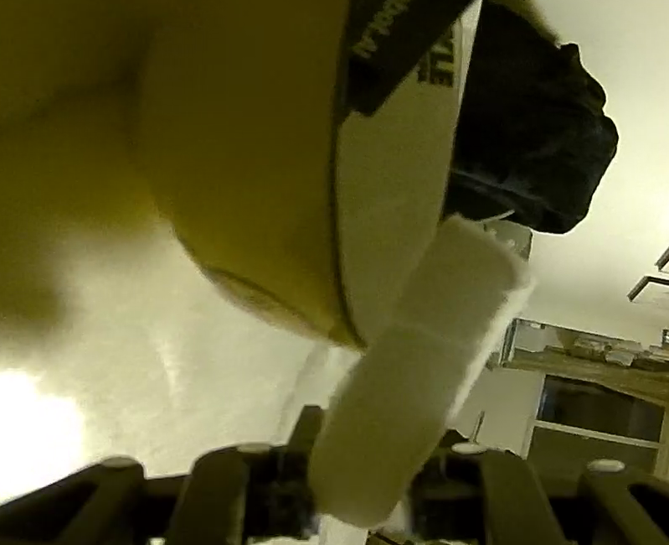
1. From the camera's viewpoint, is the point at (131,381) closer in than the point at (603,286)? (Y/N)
Y
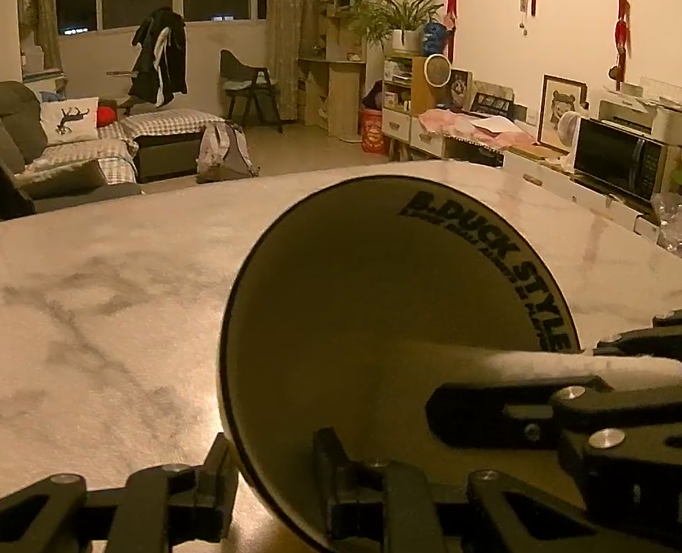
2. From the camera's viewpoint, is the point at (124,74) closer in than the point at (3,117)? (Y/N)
N
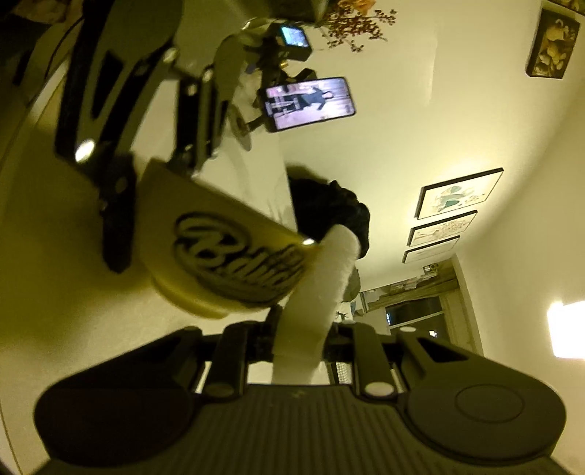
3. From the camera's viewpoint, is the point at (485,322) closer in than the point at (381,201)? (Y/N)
N
